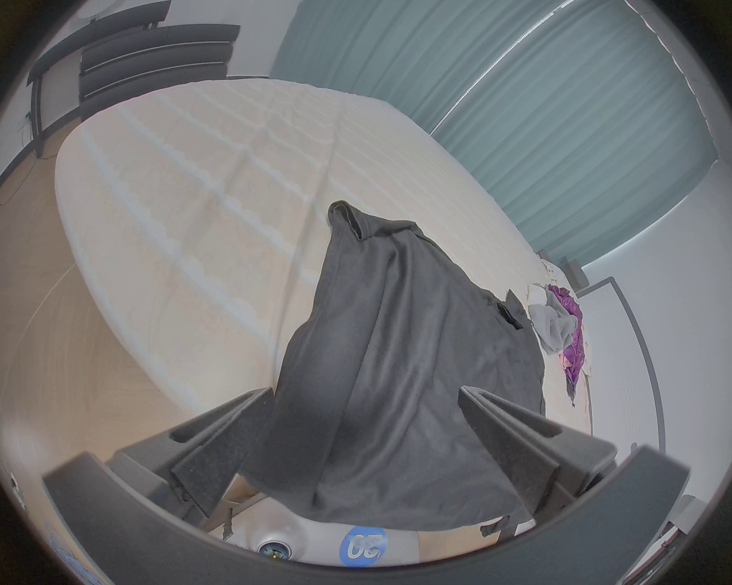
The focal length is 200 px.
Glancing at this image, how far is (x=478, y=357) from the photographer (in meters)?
0.26

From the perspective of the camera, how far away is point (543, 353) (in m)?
0.45

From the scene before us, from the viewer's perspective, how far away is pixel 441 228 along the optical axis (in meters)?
0.39

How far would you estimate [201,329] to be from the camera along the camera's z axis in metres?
0.12

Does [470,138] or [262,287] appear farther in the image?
[470,138]

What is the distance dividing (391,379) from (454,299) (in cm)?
16.6

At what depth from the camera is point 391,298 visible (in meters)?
0.22

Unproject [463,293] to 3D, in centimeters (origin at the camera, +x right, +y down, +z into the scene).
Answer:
(15.4, 0.2, 30.1)

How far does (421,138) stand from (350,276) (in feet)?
3.26

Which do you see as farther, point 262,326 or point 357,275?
point 357,275

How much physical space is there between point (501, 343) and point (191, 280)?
43.1cm

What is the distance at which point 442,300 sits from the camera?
26.3cm

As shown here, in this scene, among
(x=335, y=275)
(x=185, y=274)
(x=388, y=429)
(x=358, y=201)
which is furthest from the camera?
(x=358, y=201)

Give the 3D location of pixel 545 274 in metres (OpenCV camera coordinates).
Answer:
(1.134, -0.115, 1.008)

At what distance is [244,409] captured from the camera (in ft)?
0.22

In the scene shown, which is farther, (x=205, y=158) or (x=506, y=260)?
(x=506, y=260)

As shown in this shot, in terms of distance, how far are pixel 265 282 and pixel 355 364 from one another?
10.5 centimetres

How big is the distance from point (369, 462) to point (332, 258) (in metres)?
0.19

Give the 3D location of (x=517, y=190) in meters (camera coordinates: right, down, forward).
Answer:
(1.123, -0.763, 1.176)

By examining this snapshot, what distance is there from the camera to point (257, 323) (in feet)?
0.48

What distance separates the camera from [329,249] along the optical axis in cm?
20.9

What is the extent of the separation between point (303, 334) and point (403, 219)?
10.12 inches

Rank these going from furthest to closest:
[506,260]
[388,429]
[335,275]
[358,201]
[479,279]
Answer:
[506,260] > [479,279] > [358,201] > [335,275] > [388,429]
